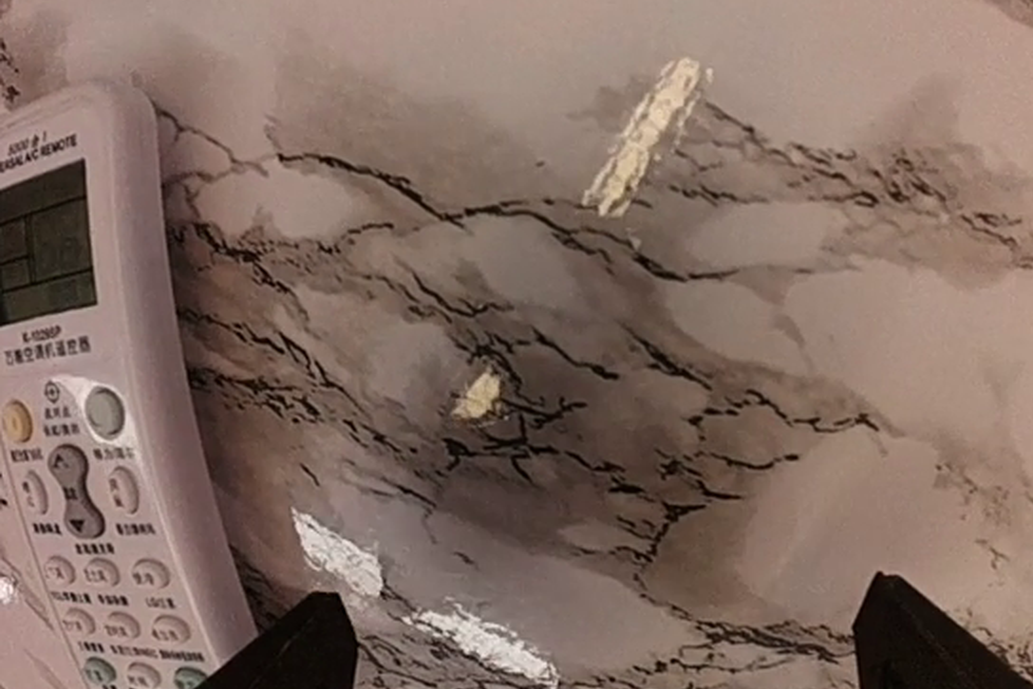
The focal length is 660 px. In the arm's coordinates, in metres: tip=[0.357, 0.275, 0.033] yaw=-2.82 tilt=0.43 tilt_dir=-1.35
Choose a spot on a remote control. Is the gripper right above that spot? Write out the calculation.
Remote control: pixel (95, 418)
Going straight down, the gripper lands at: (599, 567)
Offset right in the picture ≈ -0.088 m
Offset up in the picture ≈ 0.031 m
Picture right, in the arm's axes = (cos(yaw), sin(yaw)) = (cos(-2.82), sin(-2.82)) = (-0.949, -0.316)
Picture up, in the arm's axes = (-sin(yaw), cos(yaw)) = (0.316, -0.949)
Move = offset right × picture right + offset up × picture up = -0.088 × (-0.949, -0.316) + 0.031 × (0.316, -0.949) = (0.093, -0.002) m
Target = tip + move = (0.357, 0.275) + (0.093, -0.002) = (0.450, 0.273) m
Distance to move = √(0.093² + (-0.002)²) = 0.093 m
Lined up (within 0.02 m)? 0.093 ≥ 0.02, so no
